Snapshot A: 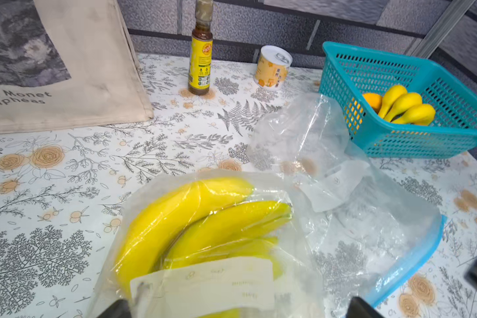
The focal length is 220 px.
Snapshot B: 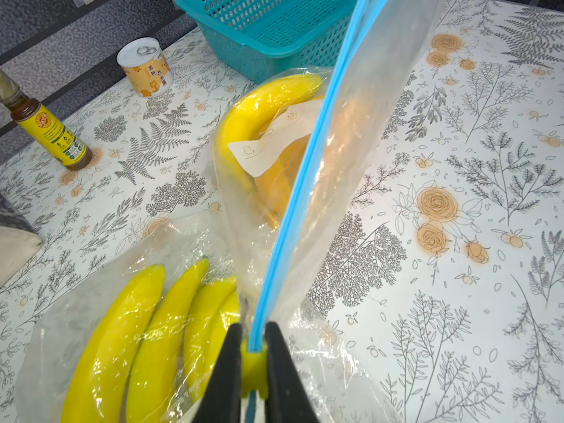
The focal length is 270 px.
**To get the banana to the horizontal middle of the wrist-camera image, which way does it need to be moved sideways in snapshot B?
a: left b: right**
b

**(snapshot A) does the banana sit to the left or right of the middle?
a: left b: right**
b

